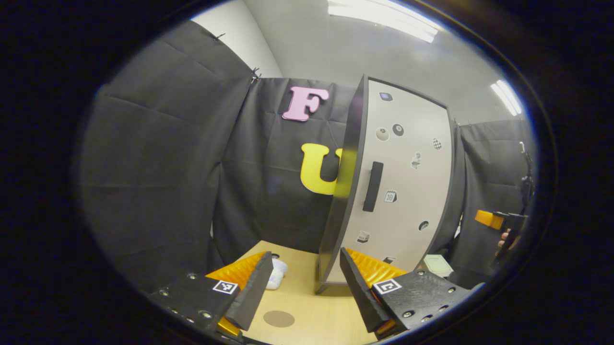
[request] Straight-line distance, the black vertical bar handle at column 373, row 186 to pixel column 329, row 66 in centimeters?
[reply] 279.1 cm
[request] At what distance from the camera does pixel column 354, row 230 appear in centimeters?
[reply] 37.1 cm
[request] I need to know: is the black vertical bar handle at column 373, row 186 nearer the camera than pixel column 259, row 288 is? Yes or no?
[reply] no
